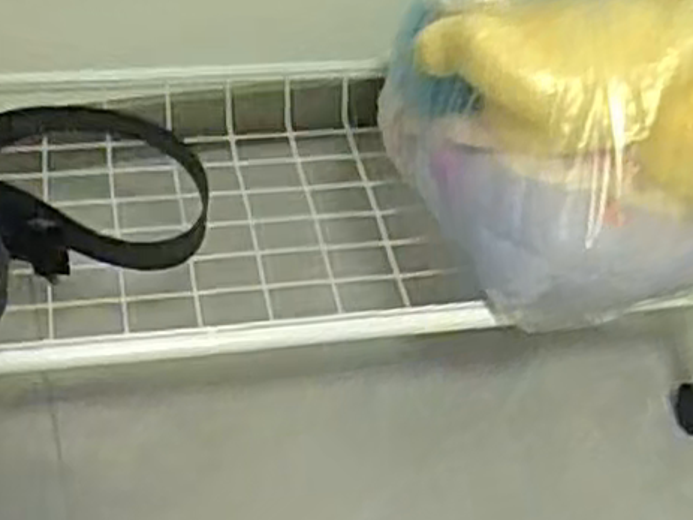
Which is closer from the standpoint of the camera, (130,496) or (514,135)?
(514,135)

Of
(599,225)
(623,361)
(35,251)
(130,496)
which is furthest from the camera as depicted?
(623,361)

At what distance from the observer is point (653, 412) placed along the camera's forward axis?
0.92 meters

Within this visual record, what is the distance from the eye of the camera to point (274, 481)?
85.2 cm

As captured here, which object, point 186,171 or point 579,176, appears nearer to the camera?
point 579,176

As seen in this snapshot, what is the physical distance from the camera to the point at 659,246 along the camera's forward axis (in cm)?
68.5

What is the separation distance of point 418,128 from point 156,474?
0.34 metres

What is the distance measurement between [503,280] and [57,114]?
1.243 ft

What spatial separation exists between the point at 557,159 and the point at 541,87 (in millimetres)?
48

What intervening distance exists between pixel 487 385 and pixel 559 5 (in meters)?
0.33

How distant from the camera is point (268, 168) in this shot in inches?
35.26

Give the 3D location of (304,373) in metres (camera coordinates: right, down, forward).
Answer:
(-0.034, 0.093, 0.886)

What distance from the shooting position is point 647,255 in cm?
68.6

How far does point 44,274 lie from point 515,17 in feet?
1.23

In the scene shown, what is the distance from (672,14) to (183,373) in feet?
1.51

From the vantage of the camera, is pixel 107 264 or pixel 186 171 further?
pixel 186 171

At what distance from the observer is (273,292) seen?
0.80m

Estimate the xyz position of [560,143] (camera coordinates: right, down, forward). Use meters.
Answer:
(0.134, -0.073, 0.673)

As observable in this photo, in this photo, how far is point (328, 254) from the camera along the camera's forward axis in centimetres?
83.0

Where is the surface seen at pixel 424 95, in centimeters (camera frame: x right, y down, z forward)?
(5.5, -11.6, 75.8)

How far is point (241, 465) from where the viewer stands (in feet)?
2.81

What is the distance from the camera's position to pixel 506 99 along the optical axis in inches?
27.72

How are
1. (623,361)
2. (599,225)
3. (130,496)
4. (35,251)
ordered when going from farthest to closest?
(623,361) > (130,496) > (35,251) > (599,225)
